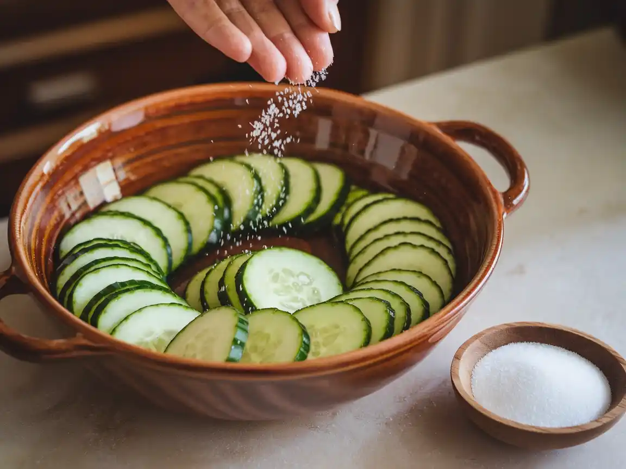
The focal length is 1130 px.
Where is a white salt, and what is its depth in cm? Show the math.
Pixel: (540, 386)
Edge pixels: (473, 374), (610, 397)
Apparent size = sqrt((610 - 473)^2 + (397 - 374)^2) = 139 px
Actual size: about 7.1 cm
Distance = focal length * actual size / apparent size = 1130 * 7.1 / 139 = 57.7 cm
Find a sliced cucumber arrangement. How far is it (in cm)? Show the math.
Pixel: (256, 279)
Edge pixels: (56, 266), (454, 260)
Apparent size = sqrt((454 - 56)^2 + (266 - 260)^2) = 398 px
Actual size: about 22.4 cm
Distance = focal length * actual size / apparent size = 1130 * 22.4 / 398 = 63.6 cm
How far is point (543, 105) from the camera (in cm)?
86.8
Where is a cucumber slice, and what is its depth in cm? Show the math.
Pixel: (120, 231)
Edge pixels: (71, 227), (169, 243)
Apparent size = sqrt((169 - 71)^2 + (243 - 227)^2) = 99 px
Actual size: about 5.8 cm
Distance = focal length * actual size / apparent size = 1130 * 5.8 / 99 = 66.2 cm
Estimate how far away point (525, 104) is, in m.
0.867
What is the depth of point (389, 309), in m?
0.590
